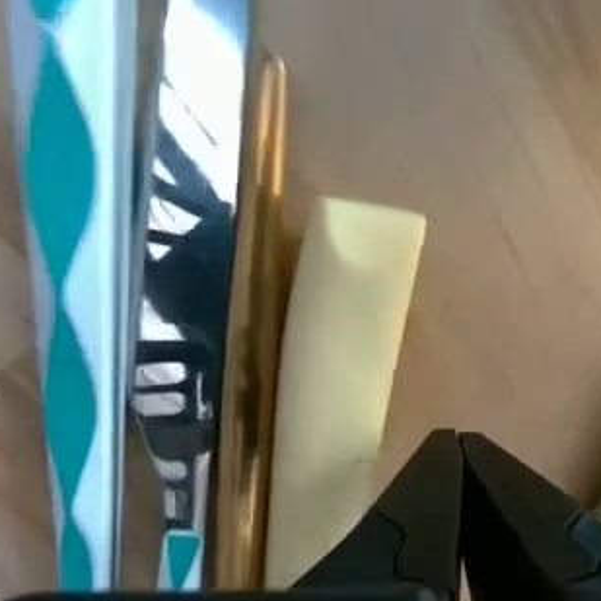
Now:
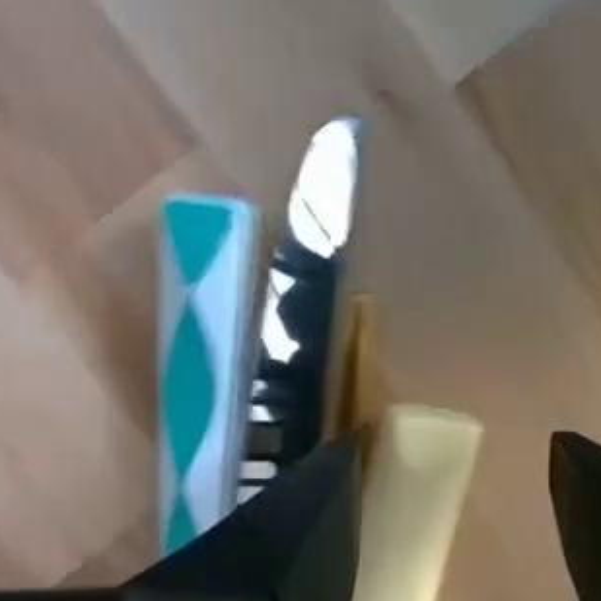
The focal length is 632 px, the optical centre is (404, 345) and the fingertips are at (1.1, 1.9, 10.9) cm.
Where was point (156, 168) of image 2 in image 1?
out of view
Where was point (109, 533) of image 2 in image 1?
out of view
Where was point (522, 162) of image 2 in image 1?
out of view
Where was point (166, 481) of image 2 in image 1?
[42, 298]
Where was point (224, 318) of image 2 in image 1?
[100, 68]
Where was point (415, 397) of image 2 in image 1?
[344, 193]
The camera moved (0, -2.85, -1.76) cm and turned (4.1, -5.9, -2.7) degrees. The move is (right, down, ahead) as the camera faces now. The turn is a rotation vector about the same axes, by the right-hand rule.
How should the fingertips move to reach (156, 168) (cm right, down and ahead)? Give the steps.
In image 1: out of view, so can't triangulate
Depth by eye ≈ 11.8 cm
Right of the camera = (x − centre x) × depth / focal length = (156 − 404) × 11.8 / 632 = -4.6 cm
Down from the camera = (y − centre y) × depth / focal length = (168 − 345) × 11.8 / 632 = -3.3 cm
From the fingertips = (right, down, depth) − fingertips = (-4.6, -3.3, 11.8) − (1.1, 1.9, 10.9) = (-5.7, -5.2, 0.9) cm
Between the fingers? no
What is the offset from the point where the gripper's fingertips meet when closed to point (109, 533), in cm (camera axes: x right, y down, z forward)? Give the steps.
In image 1: out of view, so can't triangulate
Depth by eye ≈ 12.6 cm
Right of the camera = (x − centre x) × depth / focal length = (109 − 404) × 12.6 / 632 = -5.9 cm
Down from the camera = (y − centre y) × depth / focal length = (533 − 345) × 12.6 / 632 = 3.7 cm
From the fingertips = (right, down, depth) − fingertips = (-5.9, 3.7, 12.6) − (1.1, 1.9, 10.9) = (-7.0, 1.8, 1.7) cm
Between the fingers? no
